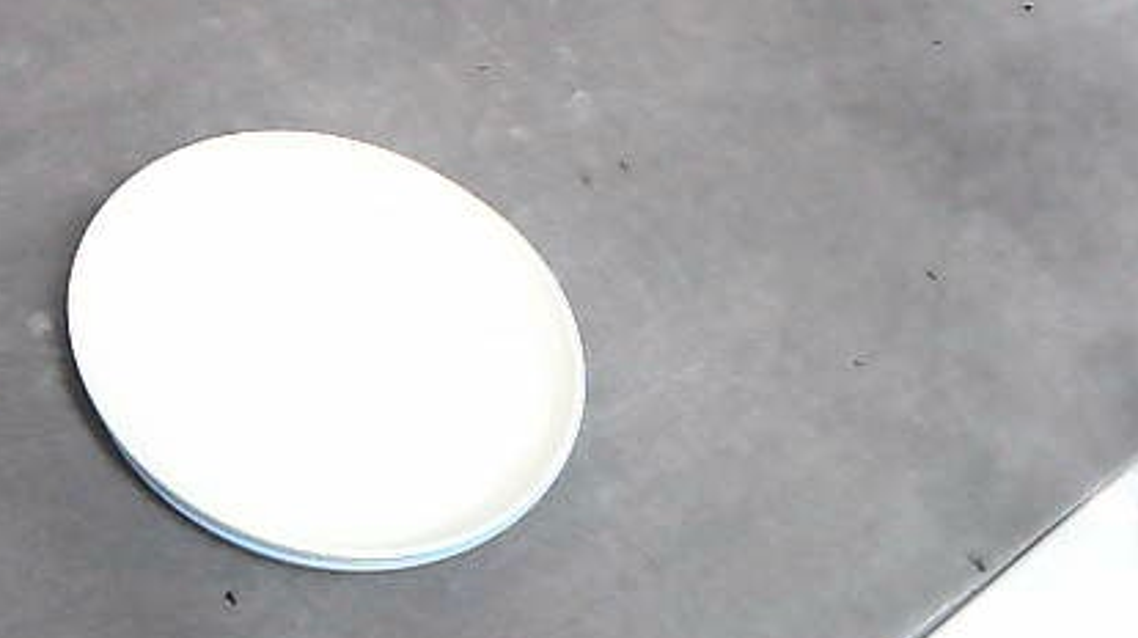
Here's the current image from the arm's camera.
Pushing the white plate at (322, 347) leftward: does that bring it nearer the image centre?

no

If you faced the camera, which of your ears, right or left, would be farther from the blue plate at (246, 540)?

left

